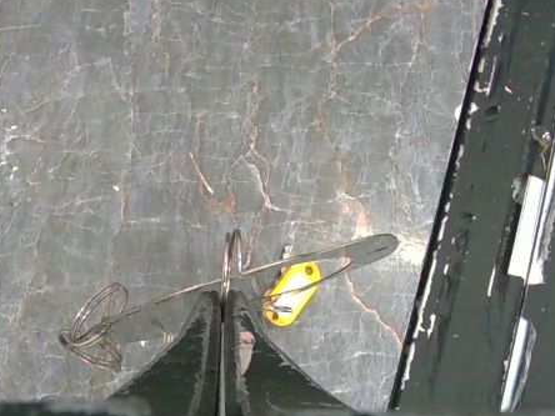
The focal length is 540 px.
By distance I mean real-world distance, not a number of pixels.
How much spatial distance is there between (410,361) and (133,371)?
176 mm

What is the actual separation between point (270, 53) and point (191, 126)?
7.9 centimetres

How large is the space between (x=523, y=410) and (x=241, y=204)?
216mm

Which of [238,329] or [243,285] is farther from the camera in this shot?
[243,285]

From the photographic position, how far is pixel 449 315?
0.35m

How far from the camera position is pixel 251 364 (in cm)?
9.1

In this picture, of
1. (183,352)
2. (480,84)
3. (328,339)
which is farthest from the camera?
(480,84)

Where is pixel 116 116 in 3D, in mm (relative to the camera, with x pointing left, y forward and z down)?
(114, 378, -65)

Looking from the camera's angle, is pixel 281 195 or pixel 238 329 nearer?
pixel 238 329

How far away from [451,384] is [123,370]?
207mm

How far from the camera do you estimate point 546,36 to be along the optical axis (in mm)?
405

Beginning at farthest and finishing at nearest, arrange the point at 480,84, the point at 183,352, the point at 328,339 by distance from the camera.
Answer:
the point at 480,84 > the point at 328,339 > the point at 183,352

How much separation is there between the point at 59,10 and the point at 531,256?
14.77 inches

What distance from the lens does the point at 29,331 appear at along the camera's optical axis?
1.107 ft

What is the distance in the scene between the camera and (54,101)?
379 mm

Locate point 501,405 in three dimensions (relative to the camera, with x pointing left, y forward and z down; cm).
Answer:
(-13.6, 33.5, 12.1)

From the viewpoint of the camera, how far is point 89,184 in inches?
14.34

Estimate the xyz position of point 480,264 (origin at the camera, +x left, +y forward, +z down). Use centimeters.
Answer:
(-13.1, 36.1, 3.7)

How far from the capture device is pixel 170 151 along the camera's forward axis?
37.3 centimetres

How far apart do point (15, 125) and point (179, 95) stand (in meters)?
0.12

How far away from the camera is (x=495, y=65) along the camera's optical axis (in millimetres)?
398

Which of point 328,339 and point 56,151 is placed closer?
point 328,339

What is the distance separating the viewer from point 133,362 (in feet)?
1.10
